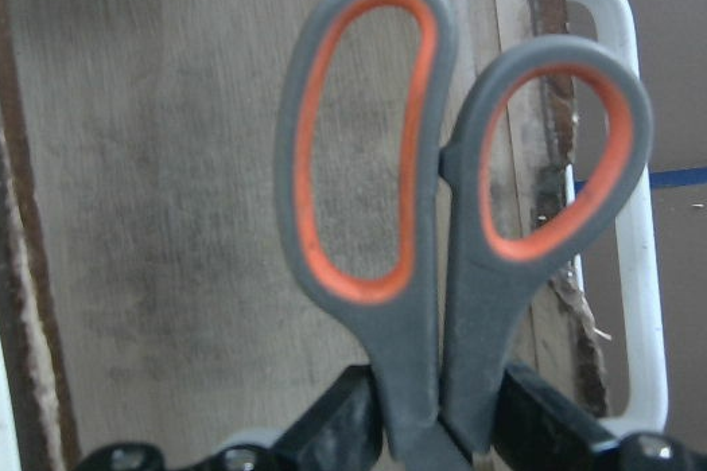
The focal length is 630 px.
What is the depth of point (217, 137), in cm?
22.5
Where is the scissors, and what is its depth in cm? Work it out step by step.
Position in the image: (439, 411)
Endpoints: (276, 142), (541, 283)
Span in the image = √((541 − 276)² + (283 − 142)²) = 300 px
Real span ≈ 6.5 cm
Distance = focal length × real span ÷ span in the image = 630 × 6.5 ÷ 300 = 13.7 cm
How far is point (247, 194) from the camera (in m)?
0.23
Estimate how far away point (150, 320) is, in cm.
22.4
